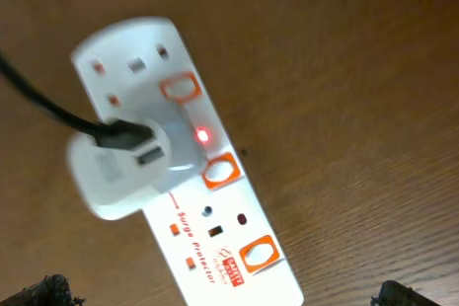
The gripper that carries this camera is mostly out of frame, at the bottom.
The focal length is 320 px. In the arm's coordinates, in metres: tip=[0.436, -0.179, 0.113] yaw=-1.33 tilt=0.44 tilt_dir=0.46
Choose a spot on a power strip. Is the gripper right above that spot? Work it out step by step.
Power strip: pixel (212, 230)
Where the gripper would land: (242, 237)
Error right in the image ~ -0.018 m
Error up in the image ~ 0.003 m
Image right, in the arm's axes = (cos(yaw), sin(yaw)) = (cos(-1.33), sin(-1.33)) = (0.238, -0.971)
Image up, in the arm's axes = (-sin(yaw), cos(yaw)) = (0.971, 0.238)
Move = error right * image right + error up * image up = -0.018 * (0.238, -0.971) + 0.003 * (0.971, 0.238) = (-0.001, 0.018) m
New position = tip + move = (0.436, -0.179) + (-0.001, 0.018) = (0.435, -0.161) m
Length of the move = sqrt((-0.001)**2 + 0.018**2) = 0.018 m
Lined up (within 0.02 m)? 0.018 < 0.02, so yes
